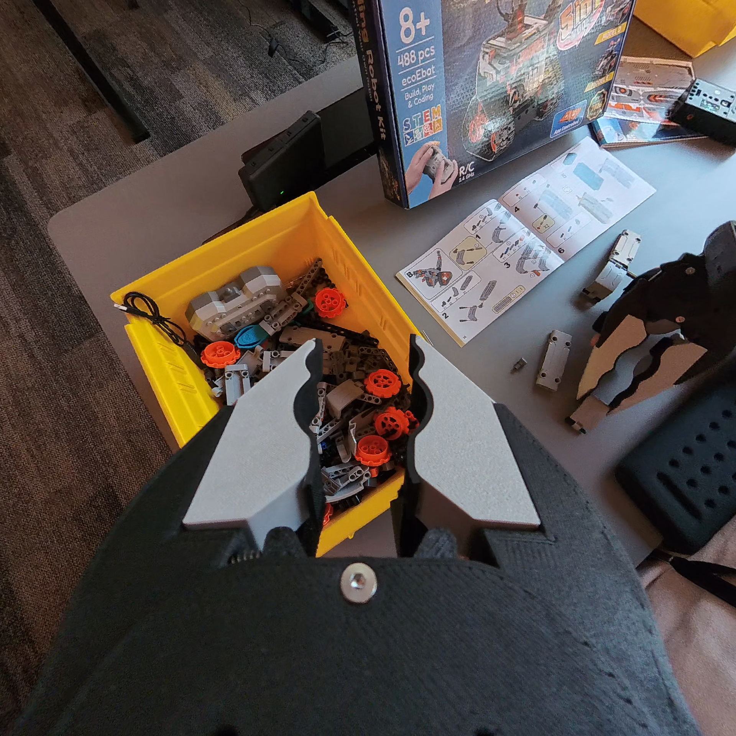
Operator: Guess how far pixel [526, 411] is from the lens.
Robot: It's 35.3 centimeters away.
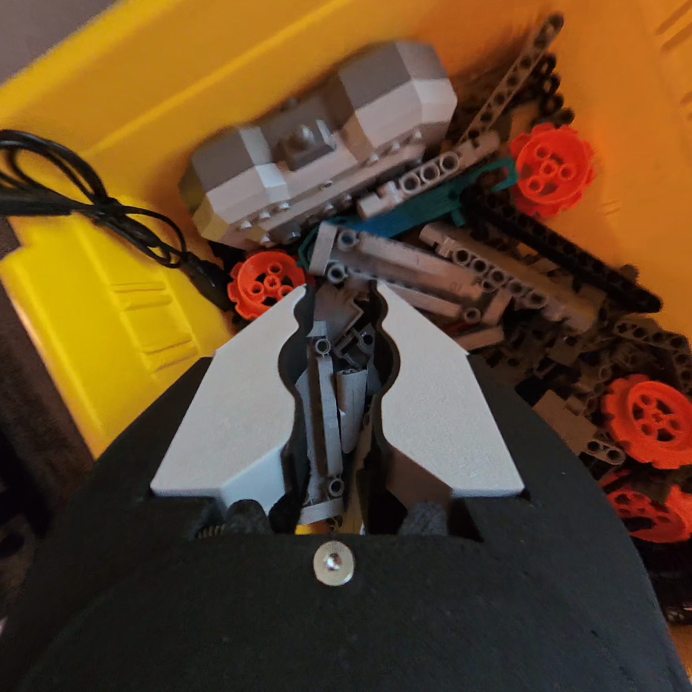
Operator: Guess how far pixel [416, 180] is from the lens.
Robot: It's 13.0 centimeters away.
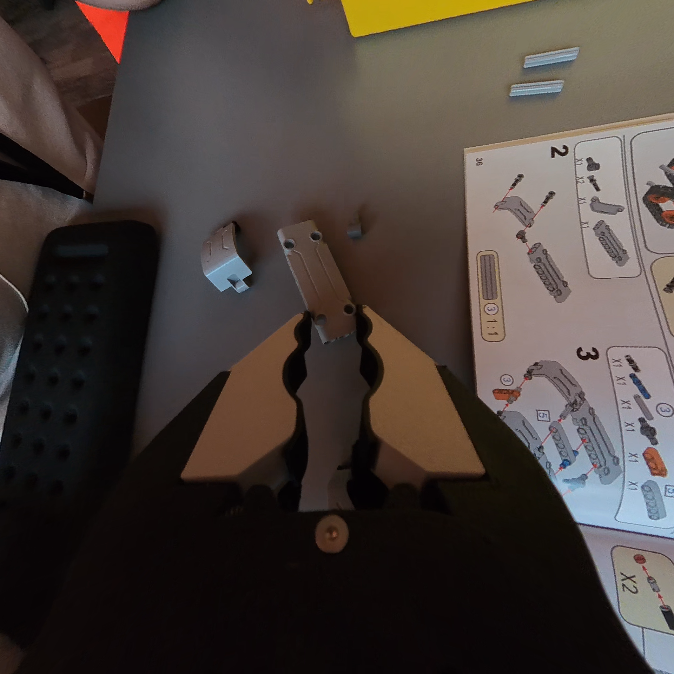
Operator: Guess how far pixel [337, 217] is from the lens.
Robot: It's 16.9 centimeters away.
